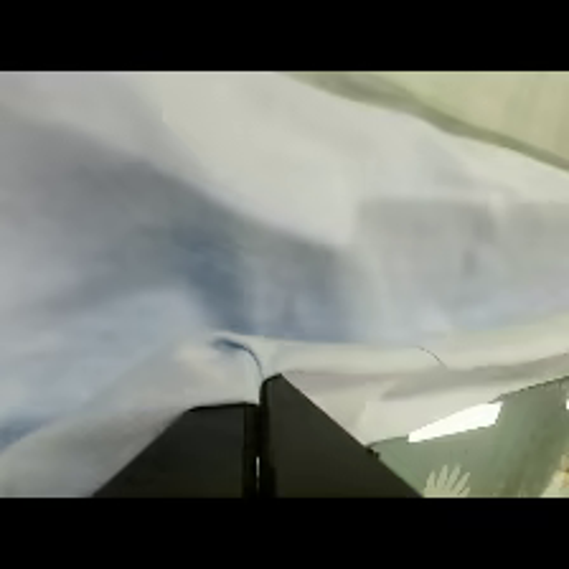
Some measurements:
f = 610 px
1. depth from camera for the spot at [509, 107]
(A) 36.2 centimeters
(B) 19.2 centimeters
(A) 36.2 centimeters
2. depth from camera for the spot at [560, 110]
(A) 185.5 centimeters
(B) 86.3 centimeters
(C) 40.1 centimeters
(C) 40.1 centimeters
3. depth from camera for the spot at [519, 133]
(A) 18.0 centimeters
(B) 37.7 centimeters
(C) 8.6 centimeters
(B) 37.7 centimeters
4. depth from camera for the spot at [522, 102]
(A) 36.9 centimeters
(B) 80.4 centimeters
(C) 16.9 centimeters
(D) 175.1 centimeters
(A) 36.9 centimeters
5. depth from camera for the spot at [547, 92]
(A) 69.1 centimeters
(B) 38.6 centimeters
(B) 38.6 centimeters
